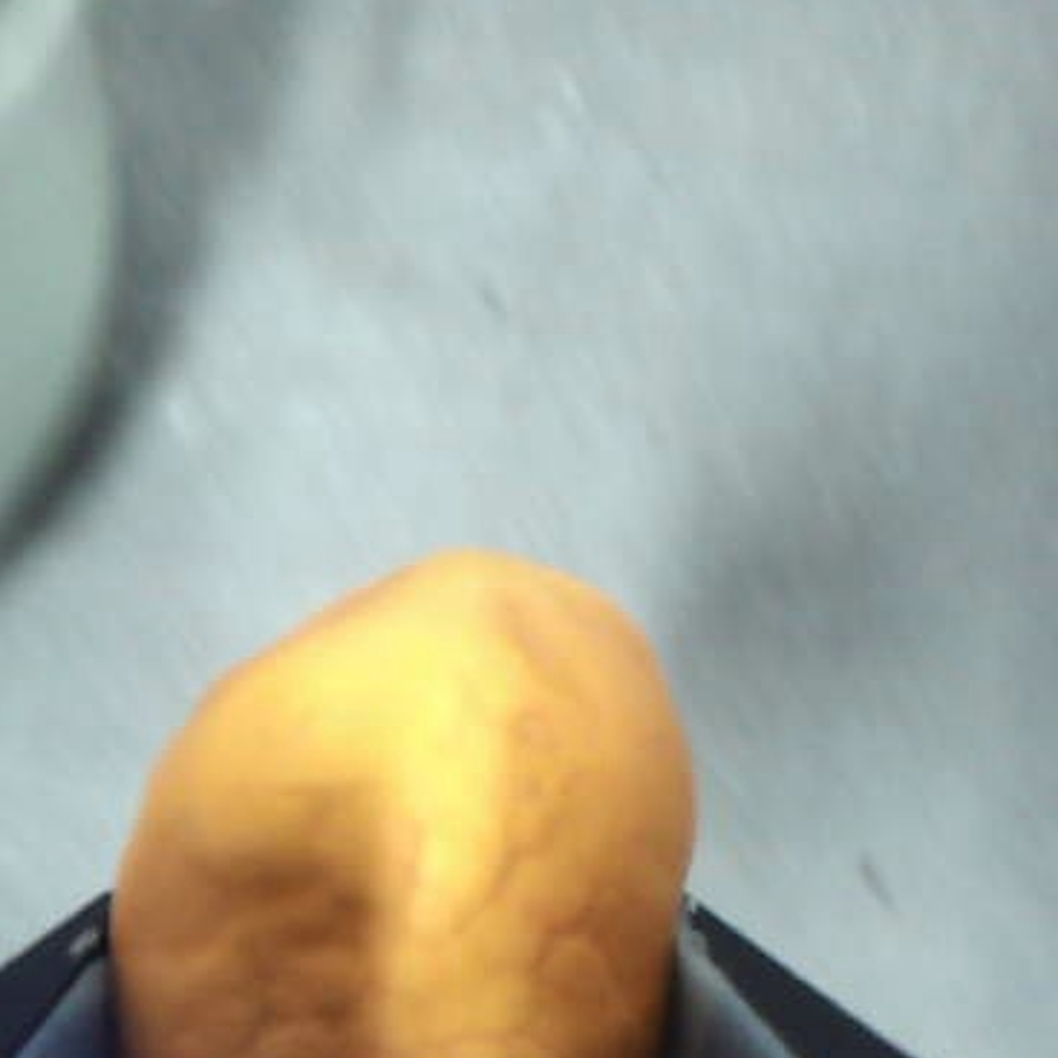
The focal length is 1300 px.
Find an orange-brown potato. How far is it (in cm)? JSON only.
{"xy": [405, 869], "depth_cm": 9.8}
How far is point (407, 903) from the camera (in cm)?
9.7
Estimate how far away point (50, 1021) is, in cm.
10.1
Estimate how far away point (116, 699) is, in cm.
33.8
